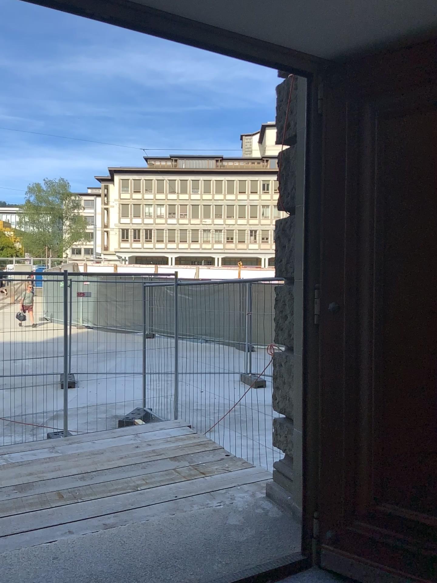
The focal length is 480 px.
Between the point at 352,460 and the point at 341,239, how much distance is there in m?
1.21

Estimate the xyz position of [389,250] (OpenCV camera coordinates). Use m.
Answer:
(0.90, -0.18, 2.53)

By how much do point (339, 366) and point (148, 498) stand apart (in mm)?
1901

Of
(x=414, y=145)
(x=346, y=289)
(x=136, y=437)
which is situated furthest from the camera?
(x=136, y=437)

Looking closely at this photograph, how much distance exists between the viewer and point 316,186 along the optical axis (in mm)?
2764

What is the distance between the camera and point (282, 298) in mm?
3592

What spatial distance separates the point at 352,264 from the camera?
2.66 metres

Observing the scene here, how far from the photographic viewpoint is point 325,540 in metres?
2.73

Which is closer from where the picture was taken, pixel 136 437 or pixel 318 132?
pixel 318 132

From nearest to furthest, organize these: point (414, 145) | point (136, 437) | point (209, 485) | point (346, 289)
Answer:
point (414, 145) → point (346, 289) → point (209, 485) → point (136, 437)

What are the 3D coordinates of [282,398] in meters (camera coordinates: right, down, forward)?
(0.47, 0.83, 3.55)

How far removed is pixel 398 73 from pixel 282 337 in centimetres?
188

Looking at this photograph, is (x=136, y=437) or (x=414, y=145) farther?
(x=136, y=437)

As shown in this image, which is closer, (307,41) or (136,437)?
(307,41)

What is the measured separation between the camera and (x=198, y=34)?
8.00 ft

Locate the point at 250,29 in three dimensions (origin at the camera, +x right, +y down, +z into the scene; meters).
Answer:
(0.16, -1.28, 2.43)

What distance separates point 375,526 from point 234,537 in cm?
93

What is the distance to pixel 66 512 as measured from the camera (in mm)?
3395

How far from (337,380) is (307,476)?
2.13 ft

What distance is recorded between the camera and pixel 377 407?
2.56 metres

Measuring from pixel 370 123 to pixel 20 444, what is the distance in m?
4.30

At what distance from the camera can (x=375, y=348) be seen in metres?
2.58

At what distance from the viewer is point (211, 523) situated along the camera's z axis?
3.22 metres
